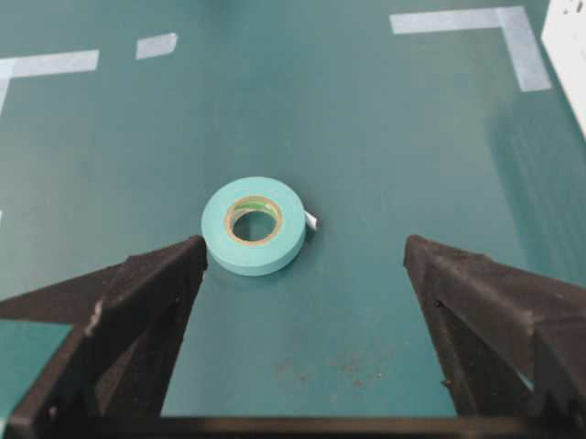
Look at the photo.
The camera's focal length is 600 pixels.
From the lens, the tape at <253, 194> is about 31.1 cm away.
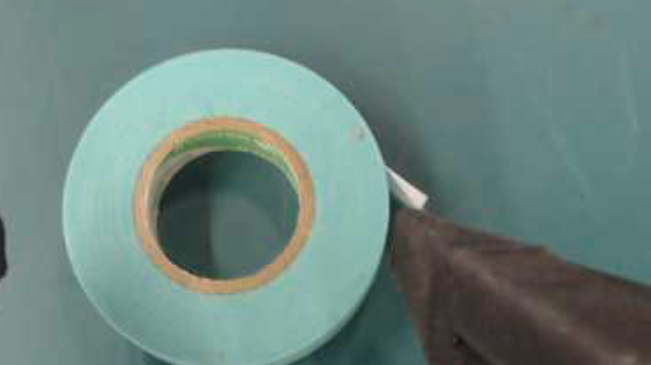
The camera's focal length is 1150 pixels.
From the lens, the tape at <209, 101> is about 19.0 cm away.
